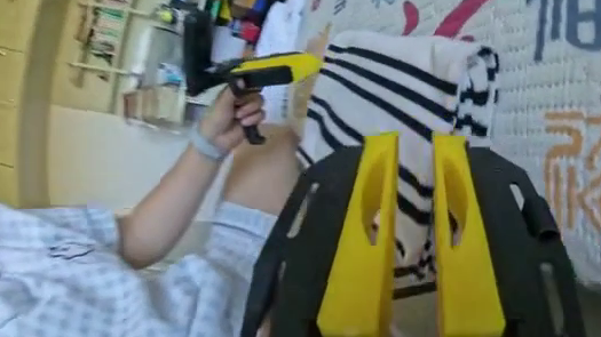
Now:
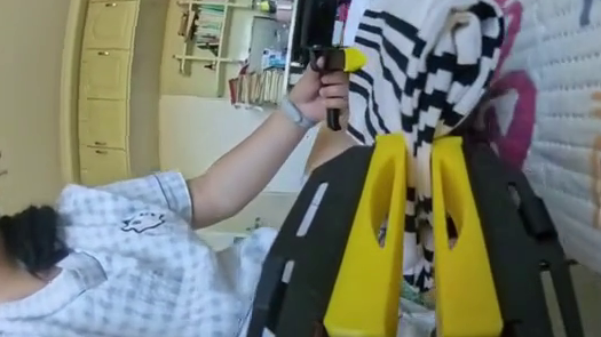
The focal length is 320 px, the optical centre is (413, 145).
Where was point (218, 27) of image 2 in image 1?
[115, 35]
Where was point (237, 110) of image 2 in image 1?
[129, 127]
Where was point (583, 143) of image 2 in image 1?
[537, 153]
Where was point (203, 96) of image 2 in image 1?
[94, 110]
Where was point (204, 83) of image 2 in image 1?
[96, 96]
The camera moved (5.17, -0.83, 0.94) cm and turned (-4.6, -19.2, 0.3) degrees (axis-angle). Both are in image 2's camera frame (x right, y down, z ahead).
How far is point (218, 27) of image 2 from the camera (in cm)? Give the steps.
In image 1: (115, 35)
Lens distortion: too large to triangulate
Depth by eye ≈ 273.0 cm
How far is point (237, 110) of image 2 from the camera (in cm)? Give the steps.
In image 1: (129, 127)
Lens distortion: too large to triangulate
Depth by eye ≈ 295.5 cm
